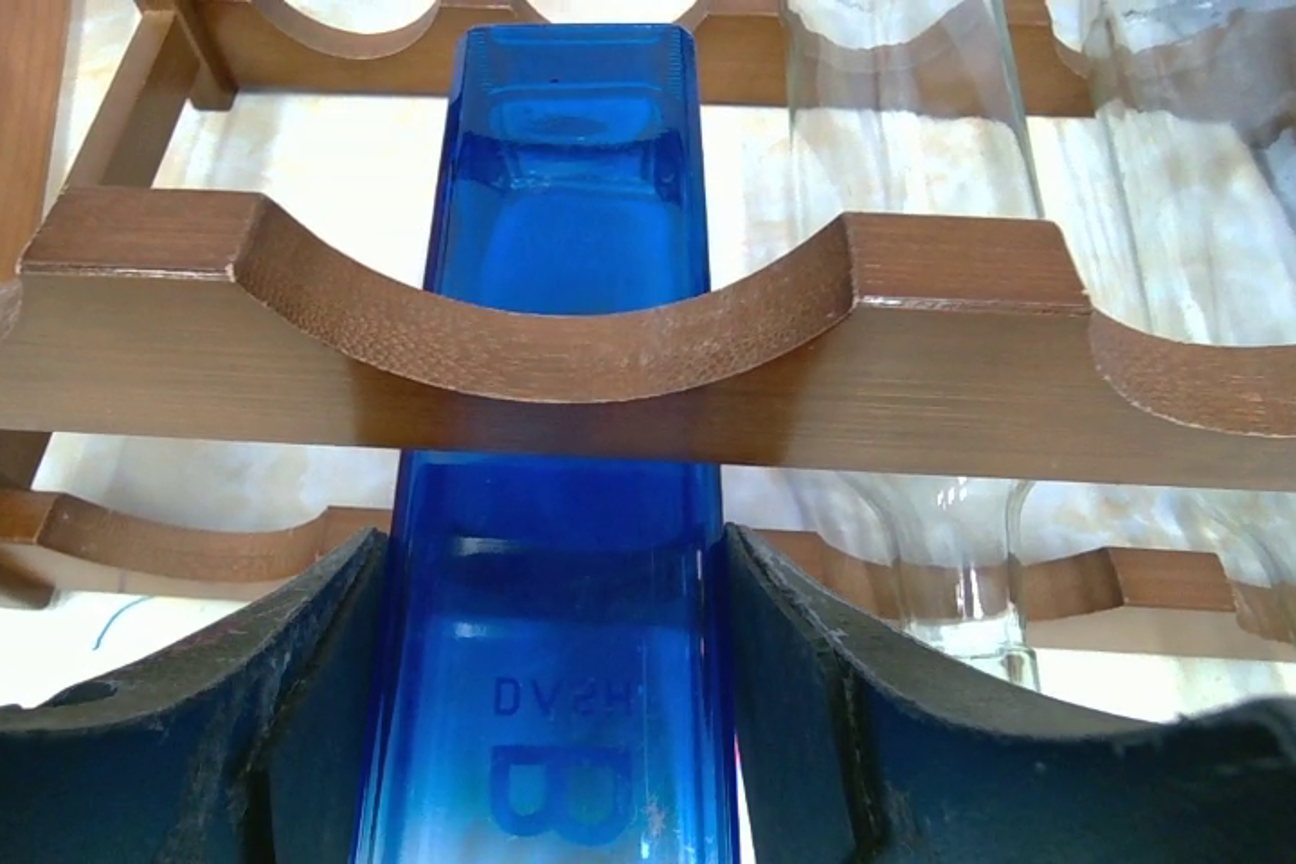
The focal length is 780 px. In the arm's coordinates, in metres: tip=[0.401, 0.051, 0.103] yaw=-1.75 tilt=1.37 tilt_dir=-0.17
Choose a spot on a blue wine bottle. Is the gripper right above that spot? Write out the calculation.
Blue wine bottle: pixel (549, 756)
Spot straight below the gripper: (559, 544)
Offset right in the picture ≈ 0.001 m
Offset up in the picture ≈ -0.040 m
Picture right, in the arm's axes = (cos(yaw), sin(yaw)) = (cos(-1.75), sin(-1.75)) = (-0.178, -0.984)
Picture up, in the arm's axes = (-sin(yaw), cos(yaw)) = (0.984, -0.178)
Move = offset right * picture right + offset up * picture up = 0.001 * (-0.178, -0.984) + (-0.040) * (0.984, -0.178) = (-0.040, 0.006) m
Target = tip + move = (0.401, 0.051) + (-0.040, 0.006) = (0.361, 0.057) m
Length of the move = sqrt((-0.040)^2 + 0.006^2) = 0.040 m
Lined up (within 0.02 m)? 0.040 >= 0.02, so no
